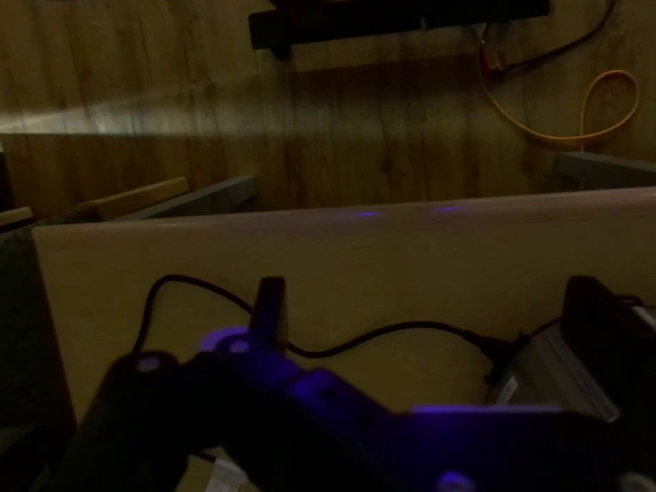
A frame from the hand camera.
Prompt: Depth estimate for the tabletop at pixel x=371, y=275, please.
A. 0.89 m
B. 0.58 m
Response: B

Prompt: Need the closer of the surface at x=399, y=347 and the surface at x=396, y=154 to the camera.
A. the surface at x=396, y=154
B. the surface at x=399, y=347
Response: B

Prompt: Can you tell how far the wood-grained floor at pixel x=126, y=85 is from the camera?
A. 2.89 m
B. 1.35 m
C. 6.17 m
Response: B

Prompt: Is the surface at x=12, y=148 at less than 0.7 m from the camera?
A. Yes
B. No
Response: B

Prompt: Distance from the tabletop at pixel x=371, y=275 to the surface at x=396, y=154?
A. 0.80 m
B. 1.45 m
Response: A

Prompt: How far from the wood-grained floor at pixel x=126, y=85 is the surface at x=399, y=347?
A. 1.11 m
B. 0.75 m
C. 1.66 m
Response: A

